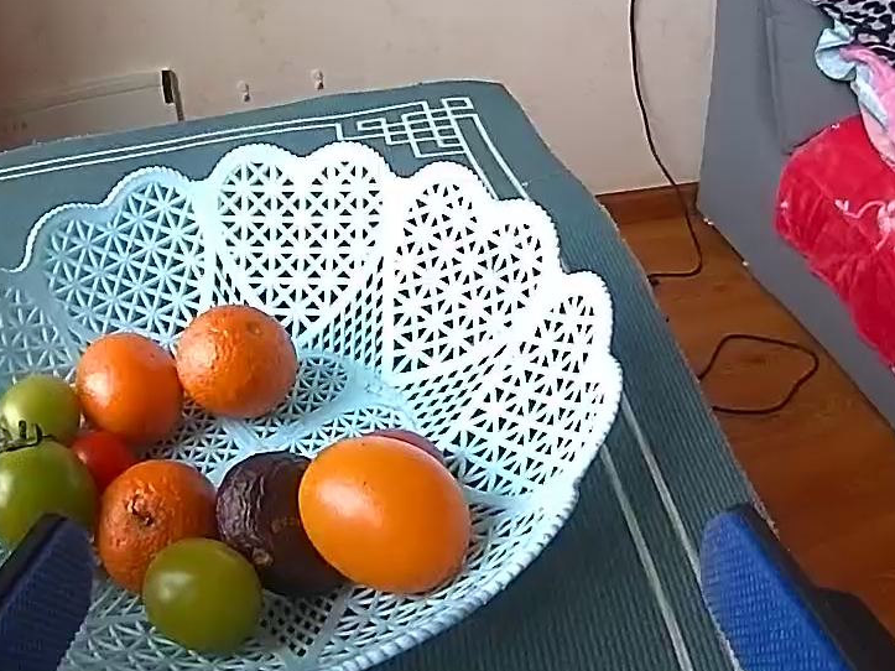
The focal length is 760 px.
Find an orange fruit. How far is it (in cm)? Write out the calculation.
Location: (386, 518)
Edge pixels: (300, 485), (468, 541)
Apparent size = √((468 − 300)² + (541 − 485)²) = 177 px
True size ≈ 4.3 cm
Distance = focal length × true size ÷ apparent size = 760 × 4.3 ÷ 177 = 18.5 cm
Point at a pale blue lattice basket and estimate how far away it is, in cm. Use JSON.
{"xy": [427, 305], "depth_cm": 27.6}
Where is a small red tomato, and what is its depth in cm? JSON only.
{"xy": [104, 456], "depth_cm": 22.0}
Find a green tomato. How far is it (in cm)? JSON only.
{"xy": [201, 591], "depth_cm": 16.7}
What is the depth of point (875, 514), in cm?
100.9
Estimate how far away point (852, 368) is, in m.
1.22
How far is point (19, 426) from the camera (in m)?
0.21
